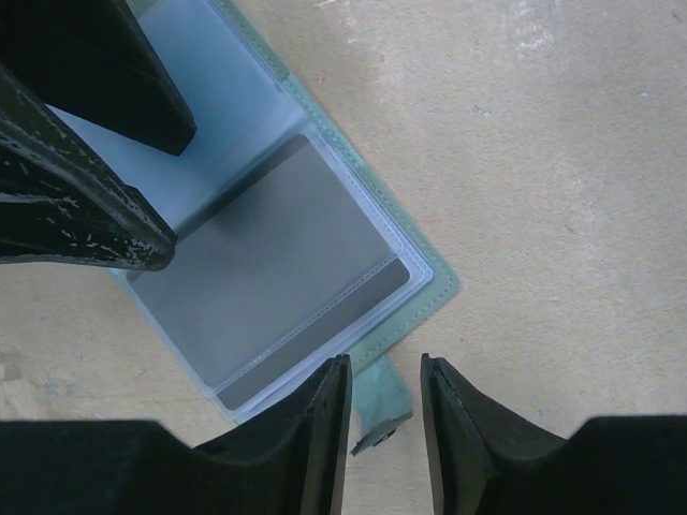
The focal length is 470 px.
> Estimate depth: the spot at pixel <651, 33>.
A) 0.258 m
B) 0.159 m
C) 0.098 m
B)
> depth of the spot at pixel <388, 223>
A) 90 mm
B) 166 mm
B)
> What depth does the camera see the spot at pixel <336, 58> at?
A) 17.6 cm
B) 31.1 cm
A)
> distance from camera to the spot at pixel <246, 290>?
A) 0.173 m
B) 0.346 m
A)
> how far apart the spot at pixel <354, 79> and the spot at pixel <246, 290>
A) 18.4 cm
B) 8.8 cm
B)
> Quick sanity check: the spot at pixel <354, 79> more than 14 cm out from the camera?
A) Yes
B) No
A)
